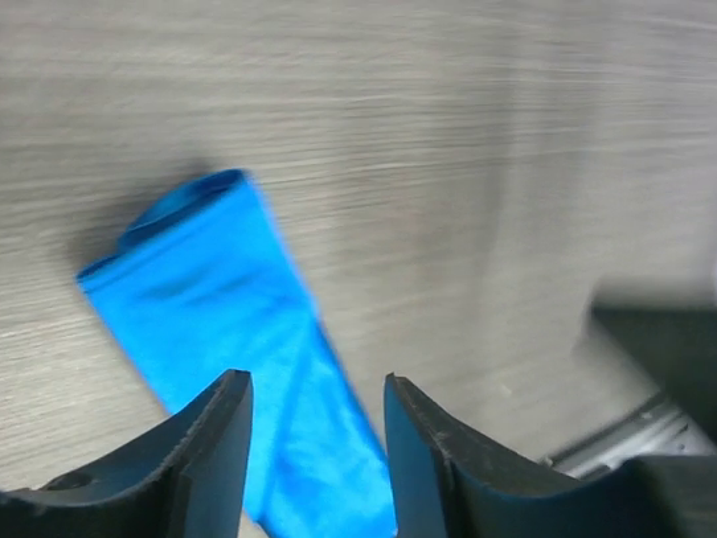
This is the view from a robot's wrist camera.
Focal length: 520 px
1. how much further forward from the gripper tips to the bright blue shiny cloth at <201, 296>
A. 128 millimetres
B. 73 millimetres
B
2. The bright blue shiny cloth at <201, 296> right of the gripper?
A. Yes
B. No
B
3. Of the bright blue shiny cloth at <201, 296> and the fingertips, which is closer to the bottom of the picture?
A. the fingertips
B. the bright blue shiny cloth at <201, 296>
A
